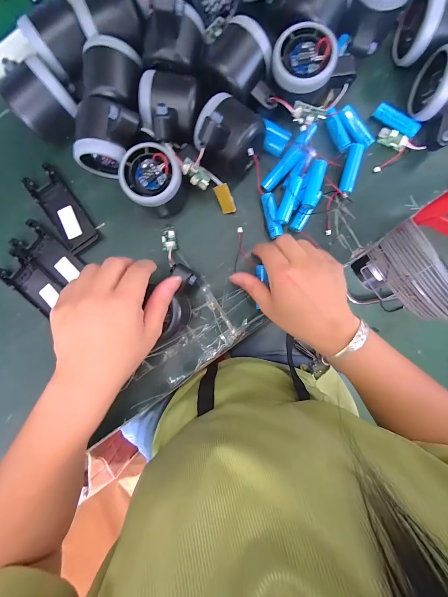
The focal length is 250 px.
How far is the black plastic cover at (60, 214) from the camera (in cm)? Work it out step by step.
Edges: (42, 165), (97, 241)
True span ≈ 11.0 cm
Apparent span = √((97 - 42)² + (241 - 165)²) = 94 px
Depth = focal length × true span / apparent span = 250 × 11.0 / 94 = 29.3 cm
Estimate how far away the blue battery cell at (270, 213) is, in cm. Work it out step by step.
Edges: (265, 192), (277, 237)
True span ≈ 5.2 cm
Apparent span = √((277 - 265)² + (237 - 192)²) = 47 px
Depth = focal length × true span / apparent span = 250 × 5.2 / 47 = 27.7 cm
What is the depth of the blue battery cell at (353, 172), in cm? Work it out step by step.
Edges: (358, 143), (344, 193)
True span ≈ 5.8 cm
Apparent span = √((358 - 344)² + (193 - 143)²) = 52 px
Depth = focal length × true span / apparent span = 250 × 5.8 / 52 = 27.9 cm
